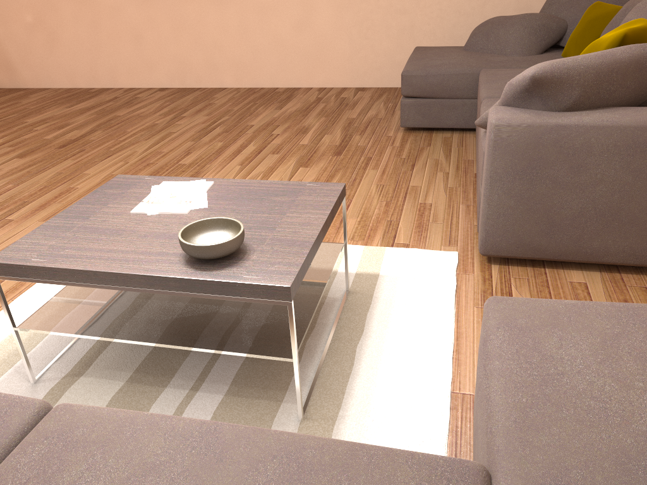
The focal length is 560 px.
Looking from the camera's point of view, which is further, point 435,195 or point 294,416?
point 435,195

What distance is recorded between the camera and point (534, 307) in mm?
1567

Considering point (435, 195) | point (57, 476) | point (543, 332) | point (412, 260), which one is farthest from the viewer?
point (435, 195)

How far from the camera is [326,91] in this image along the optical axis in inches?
259

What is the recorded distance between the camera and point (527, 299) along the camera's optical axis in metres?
1.61

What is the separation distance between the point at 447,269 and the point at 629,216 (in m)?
0.85

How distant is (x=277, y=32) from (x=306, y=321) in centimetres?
538

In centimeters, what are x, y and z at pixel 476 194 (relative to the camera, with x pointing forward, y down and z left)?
(365, -31, -100)

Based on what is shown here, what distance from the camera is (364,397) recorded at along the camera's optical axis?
80.1 inches

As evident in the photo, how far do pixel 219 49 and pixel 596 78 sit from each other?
5.34 meters

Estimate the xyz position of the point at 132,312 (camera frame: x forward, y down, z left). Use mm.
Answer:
(2140, 267, 730)

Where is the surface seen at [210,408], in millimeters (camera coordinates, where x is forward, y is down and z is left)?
(2027, 602, 408)

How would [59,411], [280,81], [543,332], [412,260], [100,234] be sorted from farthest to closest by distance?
[280,81]
[412,260]
[100,234]
[543,332]
[59,411]

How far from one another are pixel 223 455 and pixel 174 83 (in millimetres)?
6795

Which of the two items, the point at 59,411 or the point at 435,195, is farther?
the point at 435,195

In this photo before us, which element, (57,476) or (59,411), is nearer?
(57,476)

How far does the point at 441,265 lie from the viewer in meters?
2.84

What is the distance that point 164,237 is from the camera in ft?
6.70

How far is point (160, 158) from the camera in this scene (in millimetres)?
4674

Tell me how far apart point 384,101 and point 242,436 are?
527 centimetres

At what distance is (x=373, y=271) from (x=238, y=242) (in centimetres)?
112

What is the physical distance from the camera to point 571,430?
1.13 metres

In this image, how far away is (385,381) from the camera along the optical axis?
2105 mm
